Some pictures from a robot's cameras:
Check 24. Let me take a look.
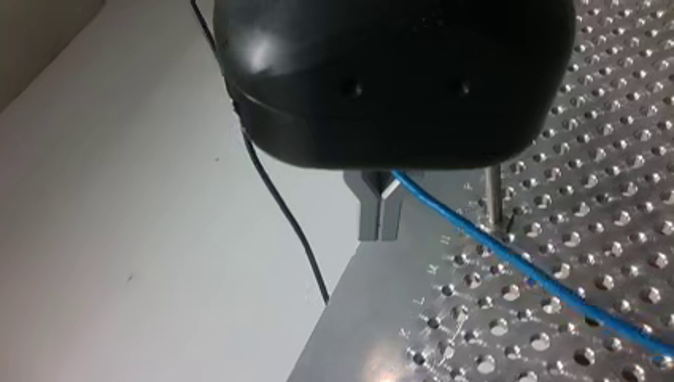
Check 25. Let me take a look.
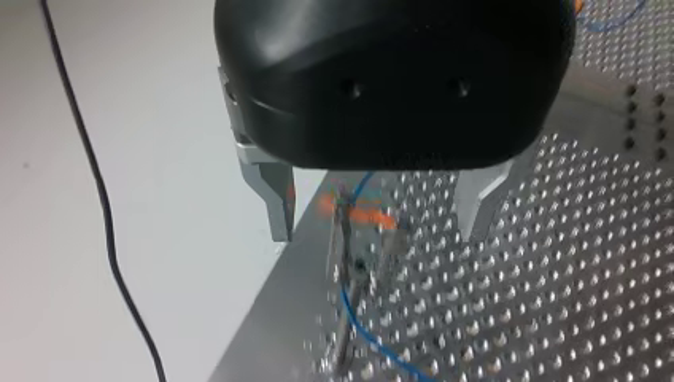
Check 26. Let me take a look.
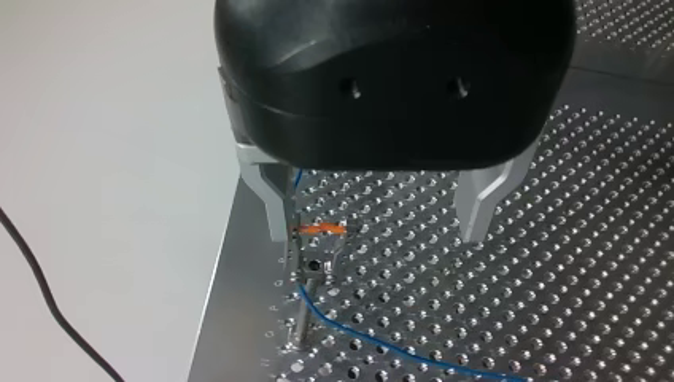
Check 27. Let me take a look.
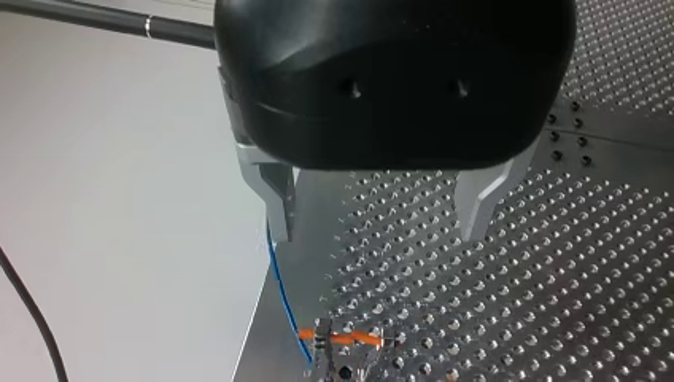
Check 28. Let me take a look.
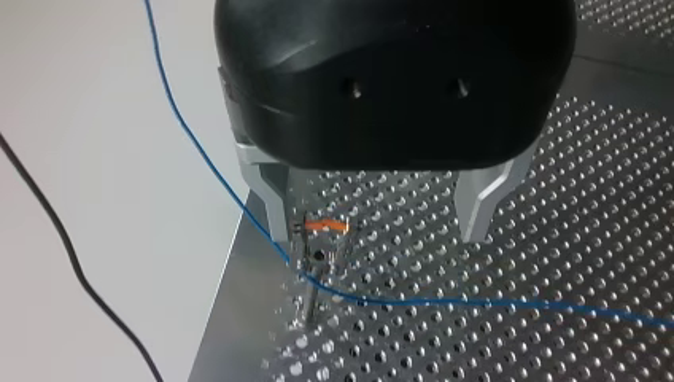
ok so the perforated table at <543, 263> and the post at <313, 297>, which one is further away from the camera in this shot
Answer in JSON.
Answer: {"answer": "perforated table"}
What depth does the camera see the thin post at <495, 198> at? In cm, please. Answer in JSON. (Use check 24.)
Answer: {"answer_cm": 26}
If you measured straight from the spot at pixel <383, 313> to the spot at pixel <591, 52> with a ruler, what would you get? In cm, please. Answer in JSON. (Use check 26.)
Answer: {"answer_cm": 44}
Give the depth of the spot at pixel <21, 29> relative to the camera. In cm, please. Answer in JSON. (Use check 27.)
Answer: {"answer_cm": 61}
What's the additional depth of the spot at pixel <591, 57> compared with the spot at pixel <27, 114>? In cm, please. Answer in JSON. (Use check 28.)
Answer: {"answer_cm": 11}
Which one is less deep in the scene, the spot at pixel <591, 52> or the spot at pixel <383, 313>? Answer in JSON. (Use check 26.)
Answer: {"answer": "spot at pixel <383, 313>"}
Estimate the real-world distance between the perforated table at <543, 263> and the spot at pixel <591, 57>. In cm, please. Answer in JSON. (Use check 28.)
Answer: {"answer_cm": 28}
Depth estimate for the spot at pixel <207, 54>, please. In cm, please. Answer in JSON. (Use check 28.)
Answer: {"answer_cm": 51}
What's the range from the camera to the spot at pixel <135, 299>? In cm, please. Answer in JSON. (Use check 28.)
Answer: {"answer_cm": 37}
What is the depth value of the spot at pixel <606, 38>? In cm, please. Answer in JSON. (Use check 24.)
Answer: {"answer_cm": 34}
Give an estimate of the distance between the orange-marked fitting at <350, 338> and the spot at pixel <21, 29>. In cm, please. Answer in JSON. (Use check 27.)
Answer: {"answer_cm": 64}
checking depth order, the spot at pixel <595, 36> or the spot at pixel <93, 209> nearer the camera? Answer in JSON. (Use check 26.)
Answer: {"answer": "spot at pixel <93, 209>"}
